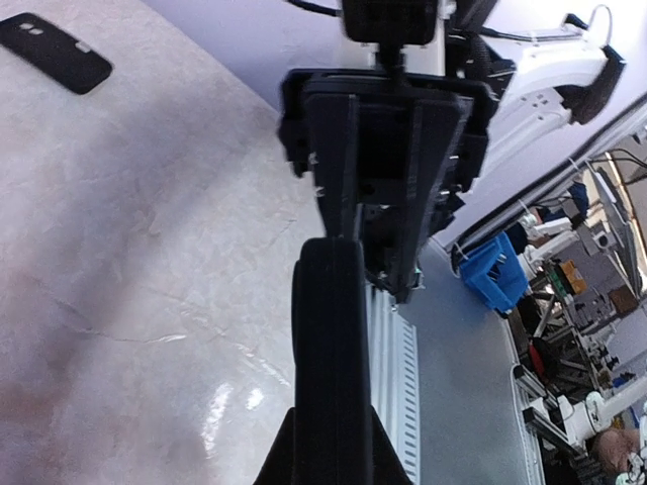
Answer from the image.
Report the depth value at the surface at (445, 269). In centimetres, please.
71.5
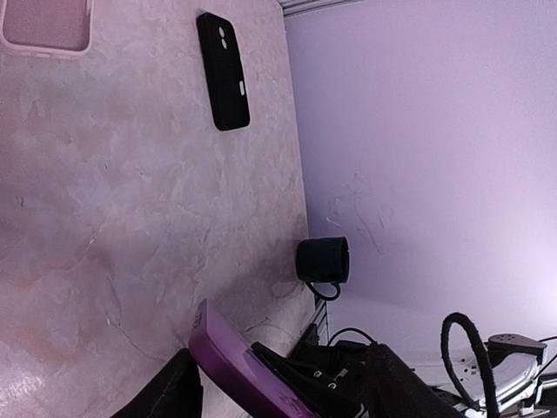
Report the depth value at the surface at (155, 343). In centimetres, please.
23.1
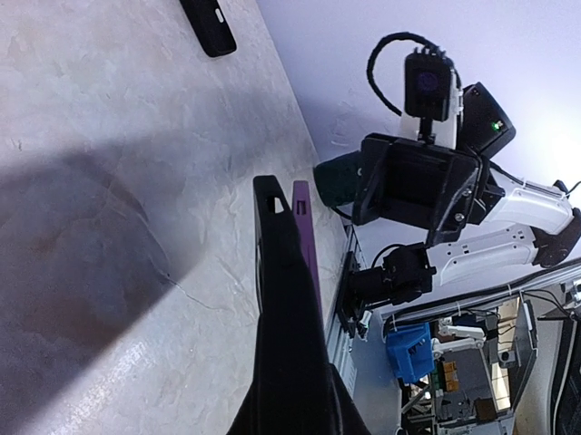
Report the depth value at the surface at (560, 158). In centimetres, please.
55.4
